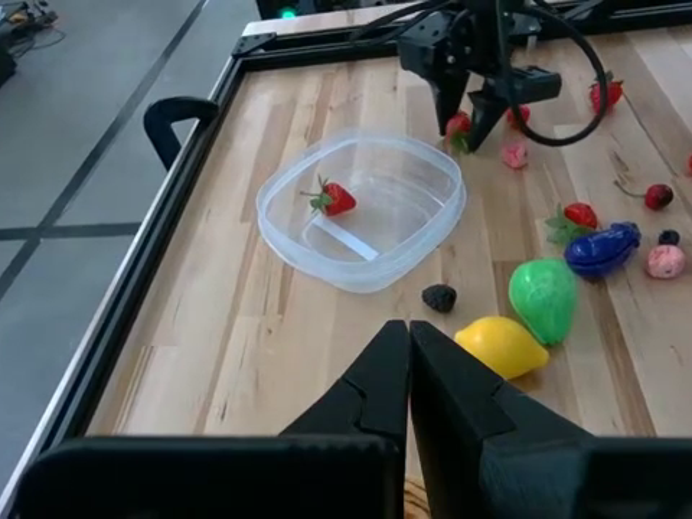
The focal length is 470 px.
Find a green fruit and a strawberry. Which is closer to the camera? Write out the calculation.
Green fruit: pixel (544, 286), depth: about 33.1 cm
Strawberry: pixel (332, 201), depth: about 47.4 cm
Compare the depths: 33.1 < 47.4
Answer: green fruit
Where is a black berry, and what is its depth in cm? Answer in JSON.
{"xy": [437, 294], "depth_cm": 38.2}
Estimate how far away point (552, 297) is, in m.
0.328
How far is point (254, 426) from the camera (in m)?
0.346
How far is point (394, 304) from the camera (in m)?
0.402
